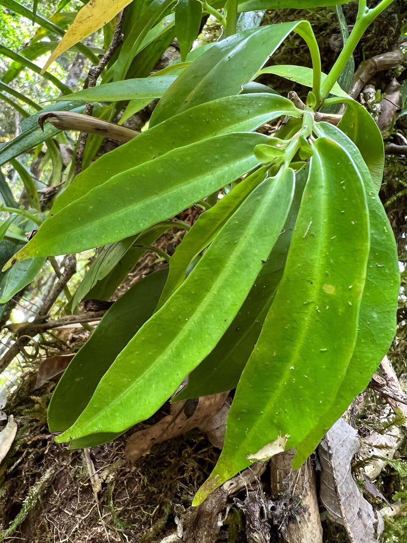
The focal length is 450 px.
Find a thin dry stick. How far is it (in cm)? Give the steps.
Location: (93, 83)
Opposite edges: (75, 174), (120, 11)
Apparent span = √((120 − 75)² + (174 − 11)²) = 169 px
Actual span ≈ 10.6 cm
Depth = focal length × actual span ÷ apparent span = 450 × 10.6 ÷ 169 = 28.2 cm
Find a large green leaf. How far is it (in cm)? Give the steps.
Location: (305, 320)
Opposite edges: (199, 502), (348, 157)
Apparent span = √((348 − 199)² + (502 − 157)²) = 376 px
Actual span ≈ 12.6 cm
Depth = focal length × actual span ÷ apparent span = 450 × 12.6 ÷ 376 = 15.1 cm
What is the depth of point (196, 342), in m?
0.15
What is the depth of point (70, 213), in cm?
17.8
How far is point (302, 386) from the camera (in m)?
0.15
